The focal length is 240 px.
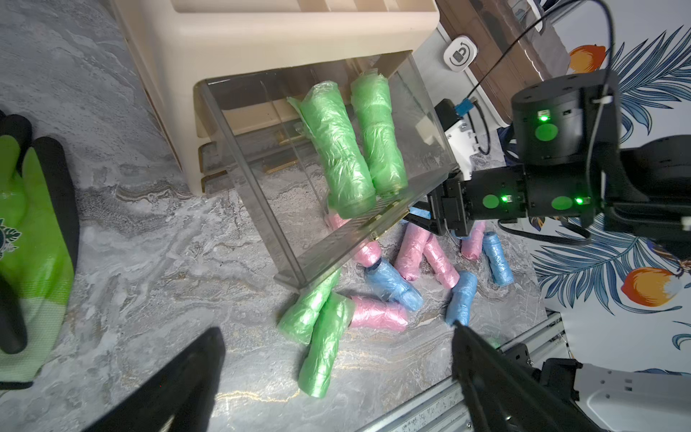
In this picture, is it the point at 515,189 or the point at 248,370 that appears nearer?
the point at 515,189

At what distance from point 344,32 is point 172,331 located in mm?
331

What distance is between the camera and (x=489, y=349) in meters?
0.082

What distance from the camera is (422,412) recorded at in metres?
0.399

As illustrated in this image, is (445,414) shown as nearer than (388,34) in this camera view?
No

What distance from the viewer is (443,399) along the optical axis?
1.388ft

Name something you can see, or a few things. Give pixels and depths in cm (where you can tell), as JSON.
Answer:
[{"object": "marble table", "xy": [149, 261], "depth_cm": 27.9}, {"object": "green work glove", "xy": [33, 231]}]

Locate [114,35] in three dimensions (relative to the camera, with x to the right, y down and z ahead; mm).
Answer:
(-291, -204, 310)

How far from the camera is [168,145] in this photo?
30.0cm

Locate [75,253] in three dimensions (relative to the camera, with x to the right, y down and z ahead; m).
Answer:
(-0.270, 0.048, 0.246)

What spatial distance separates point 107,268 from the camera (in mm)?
261

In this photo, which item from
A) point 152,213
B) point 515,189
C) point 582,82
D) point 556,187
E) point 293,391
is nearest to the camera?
point 582,82

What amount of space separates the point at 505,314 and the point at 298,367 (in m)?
0.493

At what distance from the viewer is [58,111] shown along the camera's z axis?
10.58 inches

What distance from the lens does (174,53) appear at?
0.106 metres

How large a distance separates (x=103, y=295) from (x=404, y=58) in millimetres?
379

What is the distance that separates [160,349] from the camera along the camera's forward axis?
0.880 ft

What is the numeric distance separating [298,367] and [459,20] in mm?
589
